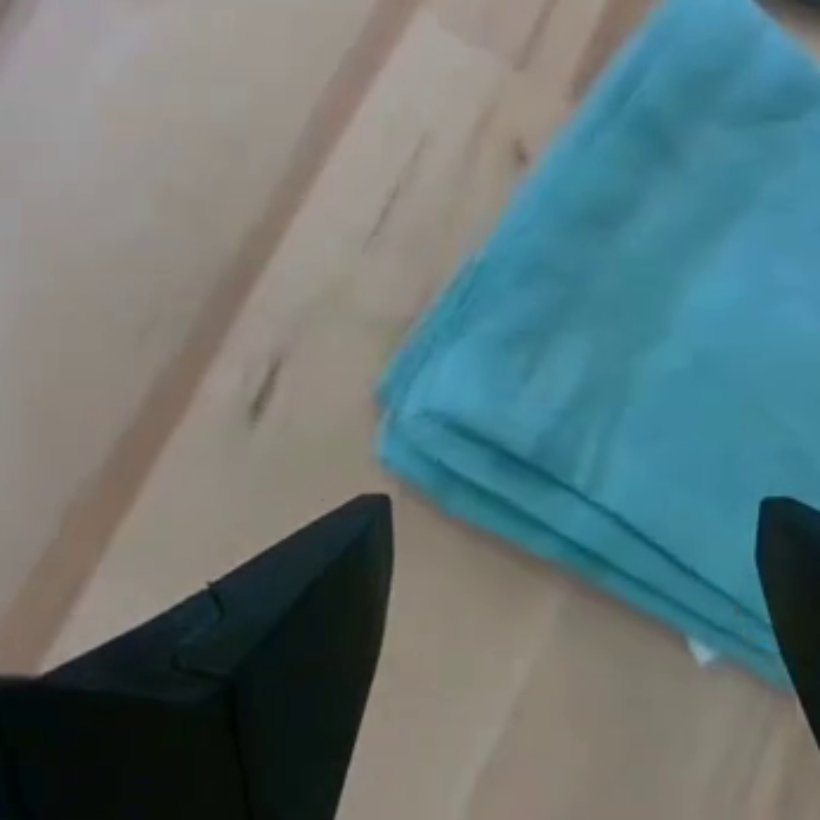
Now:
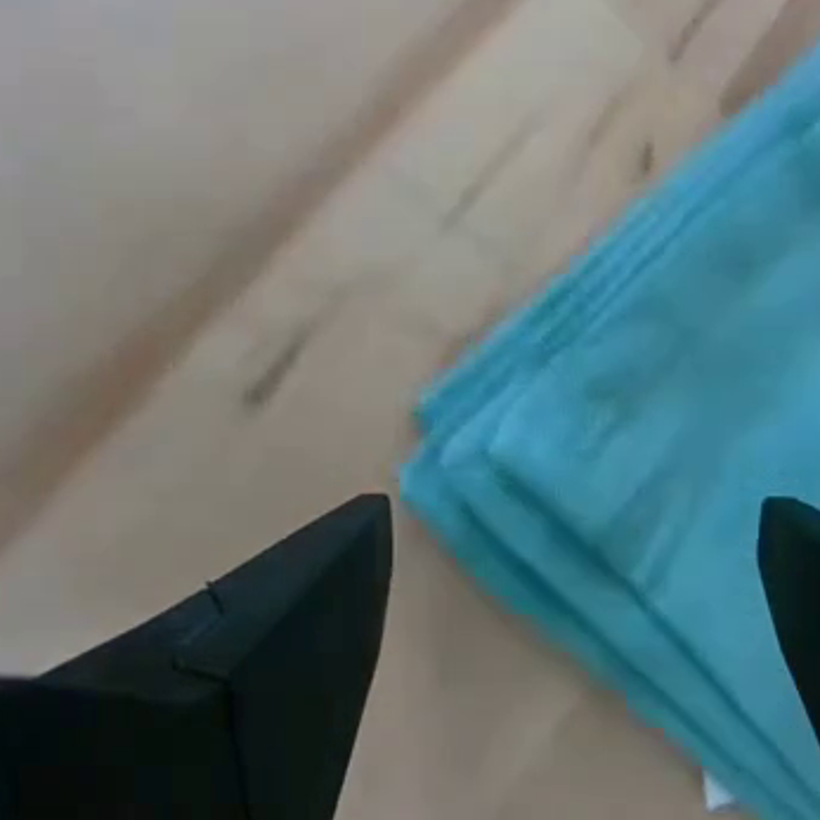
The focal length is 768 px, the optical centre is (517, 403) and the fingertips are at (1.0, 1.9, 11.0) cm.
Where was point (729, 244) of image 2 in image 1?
[596, 202]
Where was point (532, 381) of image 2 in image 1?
[453, 346]
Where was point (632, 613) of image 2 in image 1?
[580, 509]
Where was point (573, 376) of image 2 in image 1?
[486, 335]
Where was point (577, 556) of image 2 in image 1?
[523, 473]
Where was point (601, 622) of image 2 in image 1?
[556, 521]
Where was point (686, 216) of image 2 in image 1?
[552, 188]
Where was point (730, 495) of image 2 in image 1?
[645, 401]
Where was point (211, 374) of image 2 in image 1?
[218, 403]
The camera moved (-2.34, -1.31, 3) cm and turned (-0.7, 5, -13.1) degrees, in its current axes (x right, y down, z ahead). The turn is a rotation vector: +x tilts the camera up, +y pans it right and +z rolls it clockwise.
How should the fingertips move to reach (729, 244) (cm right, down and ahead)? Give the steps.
Same point in image 1: (596, 202)
Lens distortion: small
Without the rotation = (596, 202) rotated by (0.7, -5, 13.1) degrees = (574, 209)
Disparity in x = 574 − 729 = -155 px
Pixels from centre = 574 − 517 = 57 px
Depth = (focal length × move right − pixels from centre × move ahead) / disparity = (768 × (-2.34) − 57 × 3) / (-155) = (-1797.12 − 171) / (-155) = -1968.12 / (-155) = 12.7 cm
Right of the camera = (x − centre x) × depth / focal length = (729 − 517) × 12.7 / 768 = 3.5 cm
Down from the camera = (y − centre y) × depth / focal length = (244 − 403) × 12.7 / 768 = -2.6 cm
From the fingertips = (right, down, depth) − fingertips = (3.5, -2.6, 12.7) − (1.0, 1.9, 11.0) = (2.5, -4.5, 1.7) cm
Is that point where the fingertips would close? no
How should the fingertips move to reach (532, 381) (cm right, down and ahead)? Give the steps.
Same point in image 1: (453, 346)
Lens distortion: small
Without the rotation = (453, 346) rotated by (0.7, -5, 13.1) degrees = (401, 315)
Disparity in x = 401 − 532 = -131 px
Pixels from centre = 401 − 517 = -116 px
Depth = (focal length × move right − pixels from centre × move ahead) / disparity = (768 × (-2.34) − (-116) × 3) / (-131) = (-1797.12 − (-348)) / (-131) = -1449.12 / (-131) = 11.1 cm
Right of the camera = (x − centre x) × depth / focal length = (532 − 517) × 11.1 / 768 = 0.2 cm
Down from the camera = (y − centre y) × depth / focal length = (381 − 403) × 11.1 / 768 = -0.3 cm
From the fingertips = (right, down, depth) − fingertips = (0.2, -0.3, 11.1) − (1.0, 1.9, 11.0) = (-0.8, -2.2, 0.1) cm
Is that point where the fingertips would close? no
